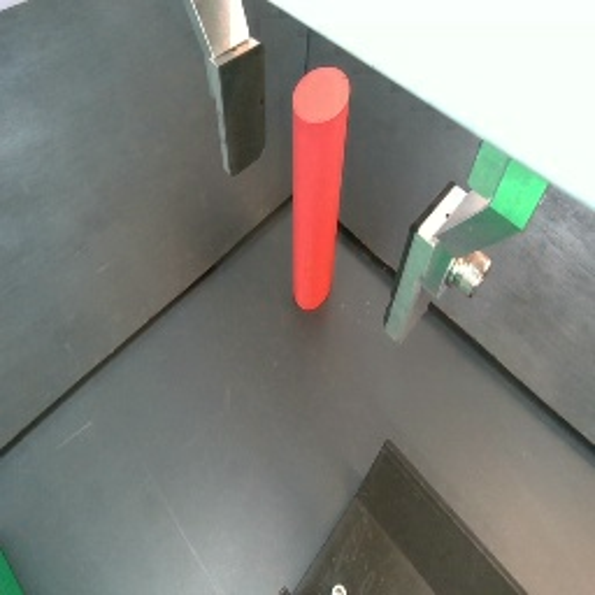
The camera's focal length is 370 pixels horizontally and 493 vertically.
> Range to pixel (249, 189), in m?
0.378 m
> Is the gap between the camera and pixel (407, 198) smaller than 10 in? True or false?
false
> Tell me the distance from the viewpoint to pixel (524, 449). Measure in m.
0.284 m
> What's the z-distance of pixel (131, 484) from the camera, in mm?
275 mm
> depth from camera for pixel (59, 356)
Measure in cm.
29.7 cm
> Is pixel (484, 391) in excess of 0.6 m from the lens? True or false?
false
